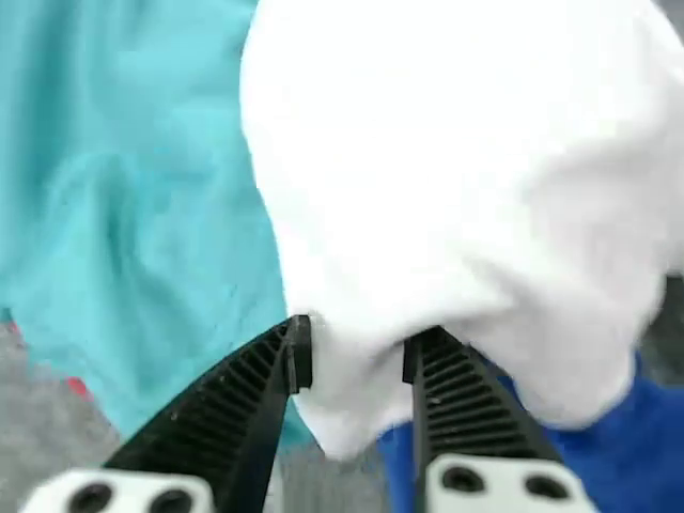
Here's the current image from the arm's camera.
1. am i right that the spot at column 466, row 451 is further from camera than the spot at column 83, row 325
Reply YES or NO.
NO
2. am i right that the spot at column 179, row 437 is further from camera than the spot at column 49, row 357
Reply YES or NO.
NO
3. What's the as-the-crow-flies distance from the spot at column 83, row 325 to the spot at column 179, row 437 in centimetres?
12.6
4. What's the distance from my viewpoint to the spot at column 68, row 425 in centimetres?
20.4
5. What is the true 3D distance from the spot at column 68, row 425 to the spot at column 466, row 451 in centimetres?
18.4
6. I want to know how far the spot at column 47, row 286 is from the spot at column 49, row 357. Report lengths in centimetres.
2.8
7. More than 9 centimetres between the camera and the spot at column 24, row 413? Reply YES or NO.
YES
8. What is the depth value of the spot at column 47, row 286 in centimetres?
19.9
